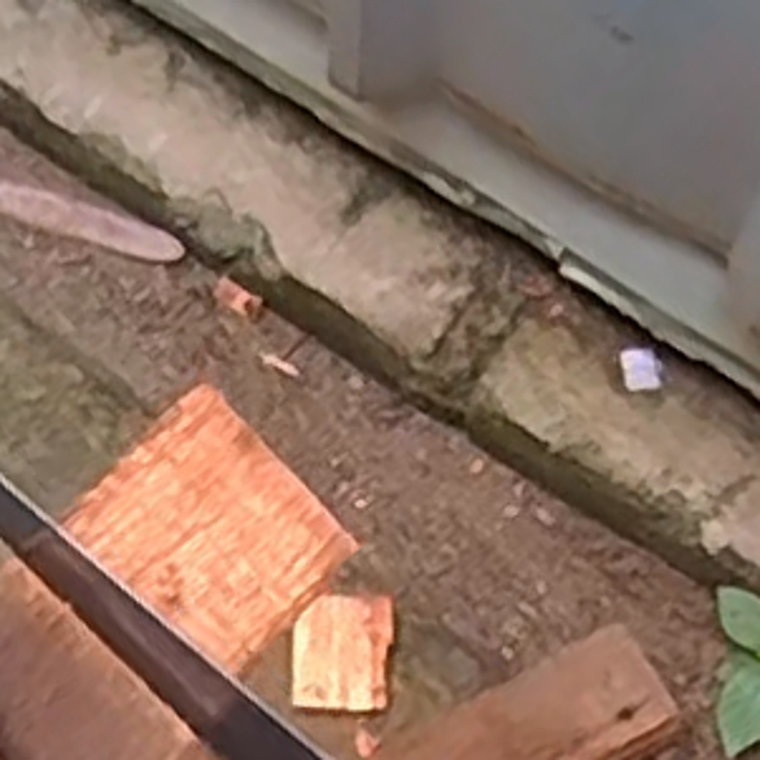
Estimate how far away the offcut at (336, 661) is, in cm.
80.9
